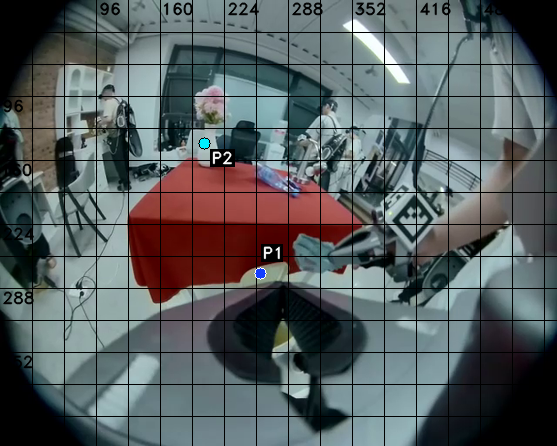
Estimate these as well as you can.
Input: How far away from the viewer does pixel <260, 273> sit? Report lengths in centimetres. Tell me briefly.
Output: About 43.1 cm from the camera.
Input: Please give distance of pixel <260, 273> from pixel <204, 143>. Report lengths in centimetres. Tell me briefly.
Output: Around 61.9 cm.
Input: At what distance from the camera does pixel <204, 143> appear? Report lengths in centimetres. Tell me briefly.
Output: Somewhere near 51.8 cm.
